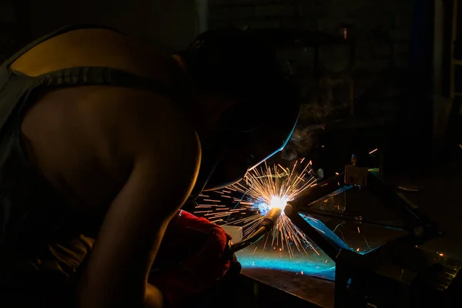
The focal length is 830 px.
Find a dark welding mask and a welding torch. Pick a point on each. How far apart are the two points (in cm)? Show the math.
Dark welding mask: at (252, 106), depth ≈ 149.6 cm
Welding torch: at (259, 230), depth ≈ 181.8 cm
Offset in the image plane ≈ 25.3 cm
Depth offset = 181.8 - 149.6 = 32.2 cm
Total distance = √(offset in the image plane² + depth offset²) = √(25.3² + 32.2²) = 41.0 cm
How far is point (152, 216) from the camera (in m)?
1.369
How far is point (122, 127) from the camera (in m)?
1.357
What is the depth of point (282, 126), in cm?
158.7
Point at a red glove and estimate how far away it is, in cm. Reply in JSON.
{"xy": [192, 258], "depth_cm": 171.2}
